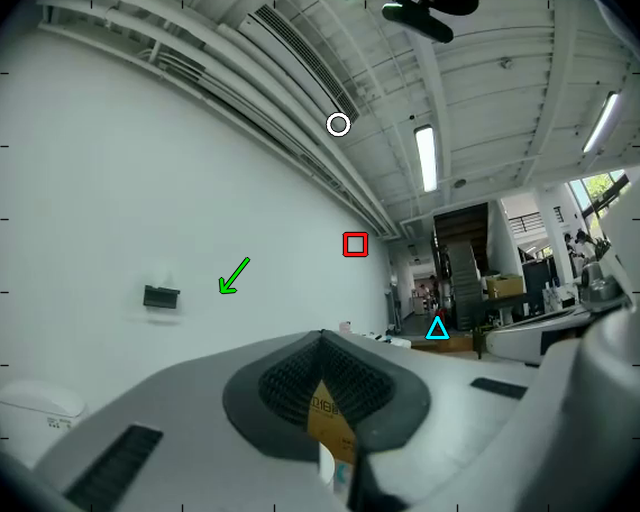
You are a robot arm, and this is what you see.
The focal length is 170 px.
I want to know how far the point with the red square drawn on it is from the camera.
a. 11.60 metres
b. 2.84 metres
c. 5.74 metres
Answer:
b
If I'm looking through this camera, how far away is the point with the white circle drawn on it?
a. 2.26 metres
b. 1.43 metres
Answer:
b
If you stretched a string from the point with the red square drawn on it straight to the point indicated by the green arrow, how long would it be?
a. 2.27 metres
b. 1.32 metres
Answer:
a
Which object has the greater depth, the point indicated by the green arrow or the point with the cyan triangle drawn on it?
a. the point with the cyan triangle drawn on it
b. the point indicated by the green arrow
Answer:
a
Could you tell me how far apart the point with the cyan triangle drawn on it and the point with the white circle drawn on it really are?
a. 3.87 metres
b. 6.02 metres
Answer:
a
